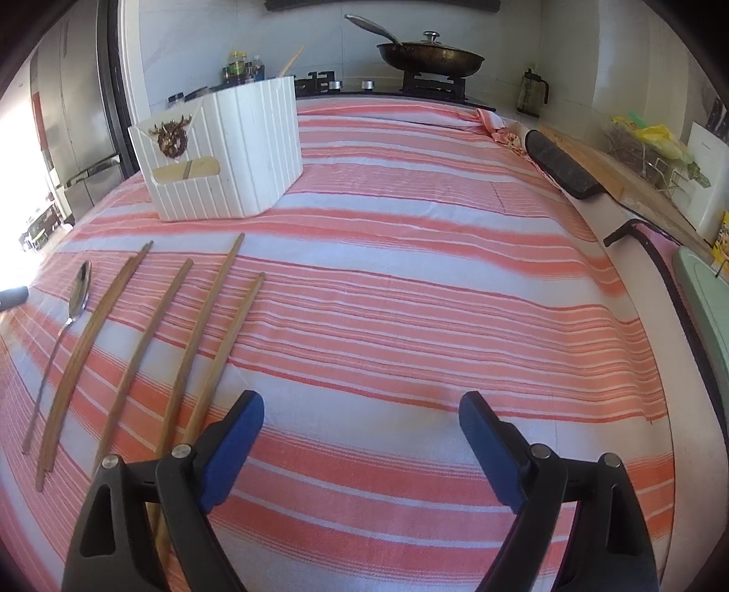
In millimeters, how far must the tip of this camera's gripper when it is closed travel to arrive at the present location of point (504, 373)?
75

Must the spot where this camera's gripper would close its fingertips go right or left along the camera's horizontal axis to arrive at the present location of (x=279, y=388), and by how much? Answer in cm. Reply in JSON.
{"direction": "left", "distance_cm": 4.1}

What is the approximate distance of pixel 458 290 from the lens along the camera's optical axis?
6.69 inches

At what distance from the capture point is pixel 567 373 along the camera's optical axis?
0.415ft

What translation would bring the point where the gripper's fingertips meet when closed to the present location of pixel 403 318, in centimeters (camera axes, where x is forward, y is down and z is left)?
(2.8, -3.4, -2.4)

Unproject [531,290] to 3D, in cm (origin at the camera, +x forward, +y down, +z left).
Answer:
(16.8, -1.7, -12.0)

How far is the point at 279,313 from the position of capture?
0.16m

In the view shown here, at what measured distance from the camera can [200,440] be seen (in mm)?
72

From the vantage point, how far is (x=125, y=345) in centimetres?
14.2

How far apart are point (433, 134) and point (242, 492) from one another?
566 millimetres

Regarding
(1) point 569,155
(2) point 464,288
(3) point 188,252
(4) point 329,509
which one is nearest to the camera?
(4) point 329,509

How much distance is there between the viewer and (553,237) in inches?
7.83

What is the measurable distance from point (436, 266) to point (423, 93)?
733mm

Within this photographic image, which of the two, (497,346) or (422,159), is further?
(422,159)

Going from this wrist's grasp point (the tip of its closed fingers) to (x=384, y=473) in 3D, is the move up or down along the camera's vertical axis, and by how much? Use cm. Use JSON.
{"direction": "down", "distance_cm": 3.0}

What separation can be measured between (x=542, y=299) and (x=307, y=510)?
0.613 ft

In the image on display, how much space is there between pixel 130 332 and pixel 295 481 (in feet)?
0.51

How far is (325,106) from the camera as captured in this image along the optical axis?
487 mm

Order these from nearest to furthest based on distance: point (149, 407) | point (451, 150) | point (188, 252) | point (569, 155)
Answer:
point (149, 407) < point (188, 252) < point (569, 155) < point (451, 150)

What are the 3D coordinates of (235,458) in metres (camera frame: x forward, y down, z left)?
(0.079, 0.049, 0.042)

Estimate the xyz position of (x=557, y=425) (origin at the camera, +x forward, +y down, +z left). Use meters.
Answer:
(0.108, 0.056, -0.101)

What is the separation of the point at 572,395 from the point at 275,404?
0.519 feet

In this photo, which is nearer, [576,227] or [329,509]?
[329,509]

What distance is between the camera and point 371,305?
0.16 metres

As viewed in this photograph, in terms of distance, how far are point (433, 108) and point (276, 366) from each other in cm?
58.2

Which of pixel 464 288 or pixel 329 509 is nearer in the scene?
pixel 329 509

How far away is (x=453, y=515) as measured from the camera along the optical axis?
0.293ft
